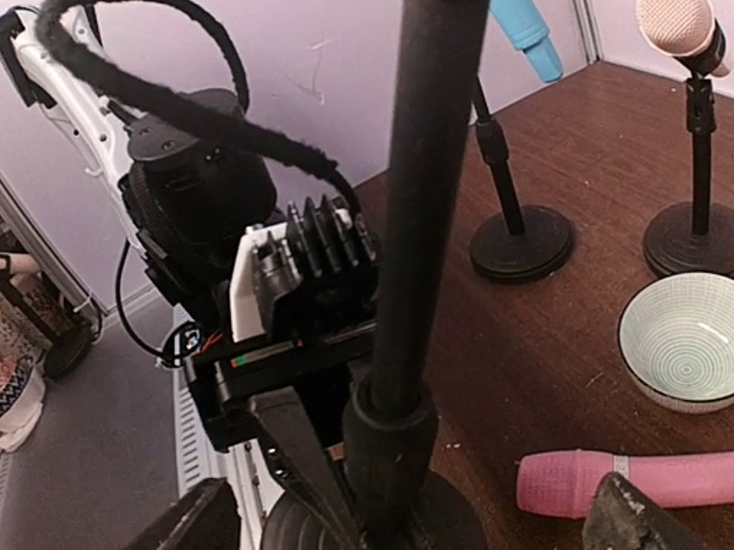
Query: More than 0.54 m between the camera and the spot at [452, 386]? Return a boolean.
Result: false
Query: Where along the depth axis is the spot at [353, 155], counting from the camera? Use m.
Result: about 0.777 m
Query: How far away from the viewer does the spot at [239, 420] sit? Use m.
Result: about 0.187 m
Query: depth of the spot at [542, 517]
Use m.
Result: about 0.285 m
